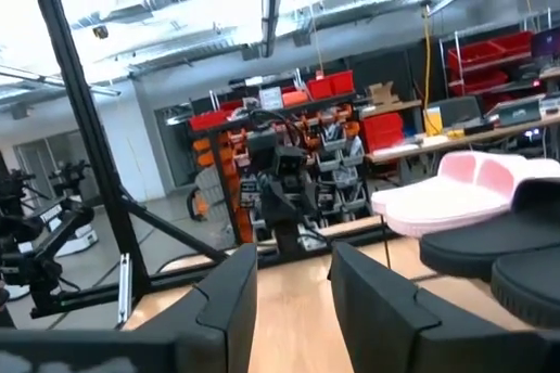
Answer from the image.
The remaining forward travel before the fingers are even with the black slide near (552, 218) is 20 centimeters.
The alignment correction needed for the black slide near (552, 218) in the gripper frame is 26 centimeters right and 7 centimeters down.
